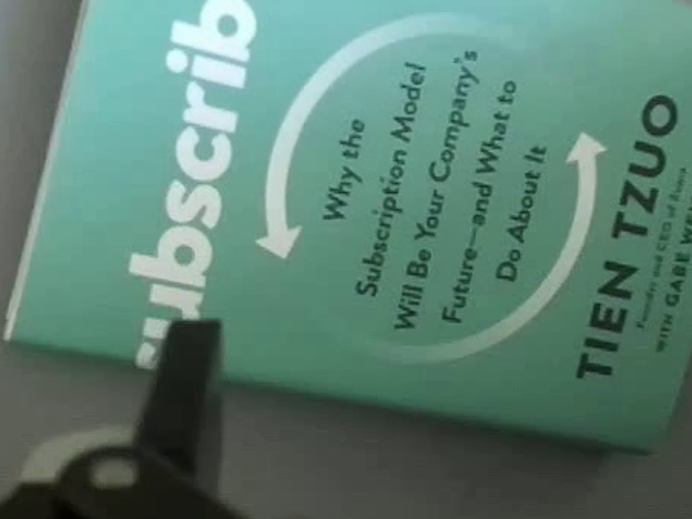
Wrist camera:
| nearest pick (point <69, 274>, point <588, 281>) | point <69, 274> |
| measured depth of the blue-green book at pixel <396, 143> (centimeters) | 36.5 |
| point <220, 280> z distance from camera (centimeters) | 35.9 |
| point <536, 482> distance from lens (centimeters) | 44.8 |
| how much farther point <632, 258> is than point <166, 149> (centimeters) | 6.0 |
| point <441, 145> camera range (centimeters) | 36.9 |
